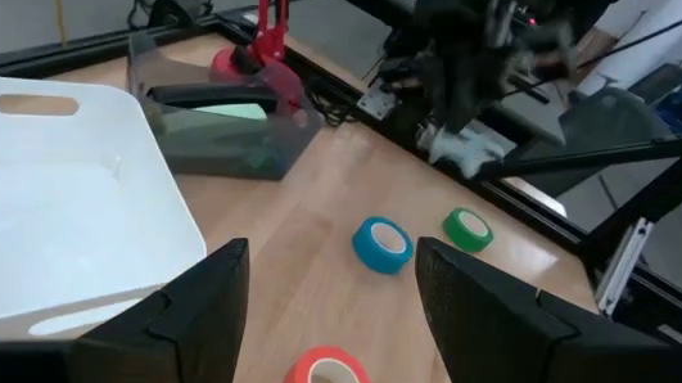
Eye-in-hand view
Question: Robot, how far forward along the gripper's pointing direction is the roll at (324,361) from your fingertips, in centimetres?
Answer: For the fingertips to be even with the roll at (324,361), the arm must advance 14.5 centimetres.

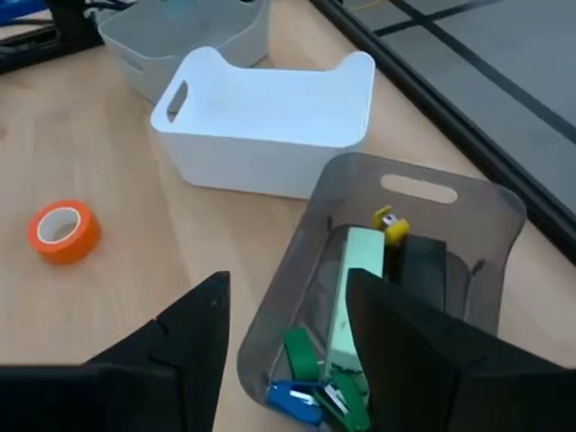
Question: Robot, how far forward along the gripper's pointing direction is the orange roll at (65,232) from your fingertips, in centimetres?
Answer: For the fingertips to be even with the orange roll at (65,232), the arm must advance 26.0 centimetres.

